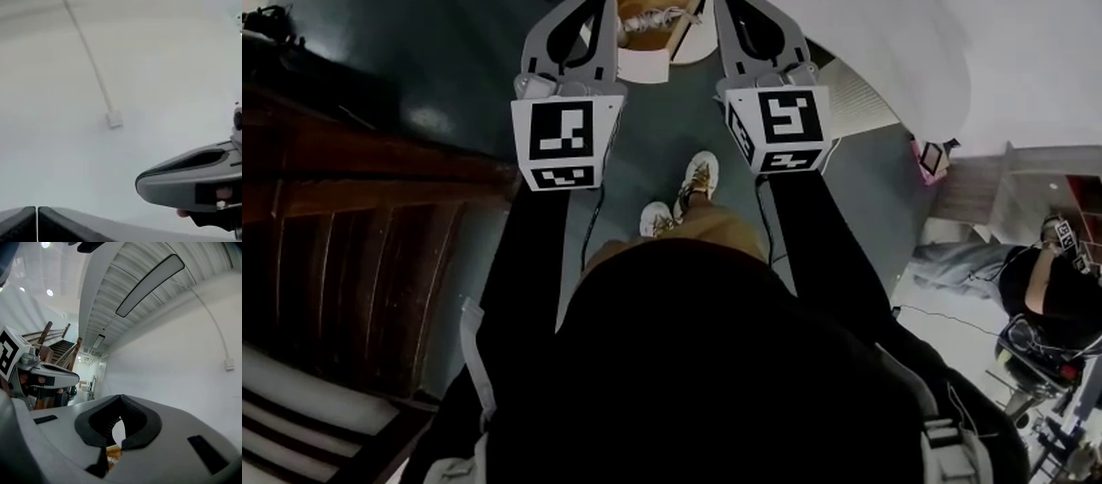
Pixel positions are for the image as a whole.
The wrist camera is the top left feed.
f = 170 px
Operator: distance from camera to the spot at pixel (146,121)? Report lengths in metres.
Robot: 1.148 m
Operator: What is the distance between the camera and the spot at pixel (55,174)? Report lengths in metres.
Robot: 0.865 m
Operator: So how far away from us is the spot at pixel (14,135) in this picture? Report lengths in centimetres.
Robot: 81.8 cm
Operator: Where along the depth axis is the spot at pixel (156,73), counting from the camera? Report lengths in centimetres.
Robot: 127.0 cm
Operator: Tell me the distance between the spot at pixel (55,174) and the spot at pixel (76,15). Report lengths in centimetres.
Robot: 111.8 cm
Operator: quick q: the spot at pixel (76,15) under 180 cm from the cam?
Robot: yep
